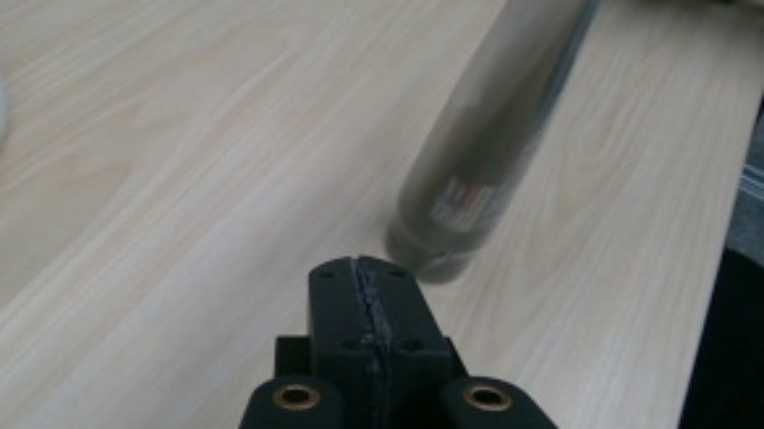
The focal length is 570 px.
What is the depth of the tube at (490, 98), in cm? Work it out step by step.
Physical span ≈ 2.8 cm
Edges: (459, 83), (543, 125)
Span in pixels = √((543 − 459)² + (125 − 83)²) = 94 px
Distance from the camera = focal length × physical span / span in pixels = 570 × 2.8 / 94 = 17.0 cm
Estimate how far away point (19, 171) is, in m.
0.235
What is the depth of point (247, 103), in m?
0.273
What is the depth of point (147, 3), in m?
0.304
